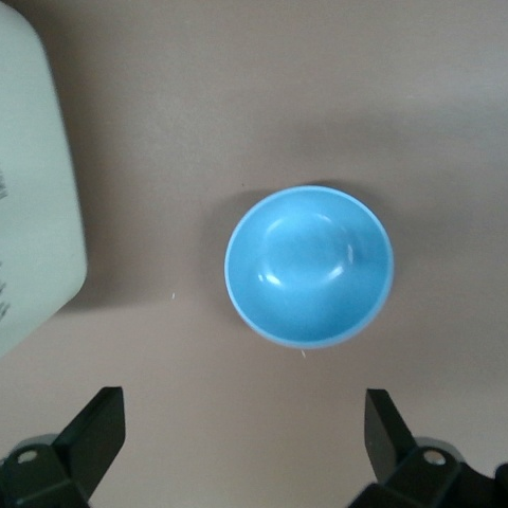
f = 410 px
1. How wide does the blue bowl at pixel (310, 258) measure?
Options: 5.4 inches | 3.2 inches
5.4 inches
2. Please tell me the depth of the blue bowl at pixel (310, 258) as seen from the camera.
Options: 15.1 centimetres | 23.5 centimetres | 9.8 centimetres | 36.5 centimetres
36.5 centimetres
